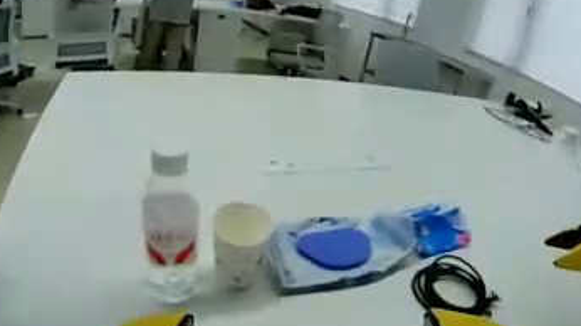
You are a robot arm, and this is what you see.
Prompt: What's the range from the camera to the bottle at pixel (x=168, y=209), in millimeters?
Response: 292

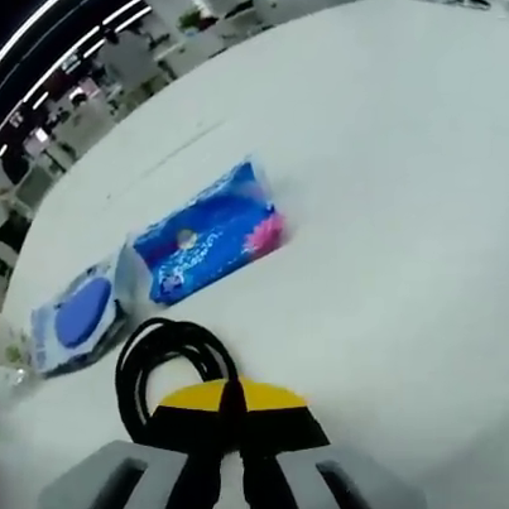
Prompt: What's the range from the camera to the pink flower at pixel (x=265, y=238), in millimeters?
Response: 201

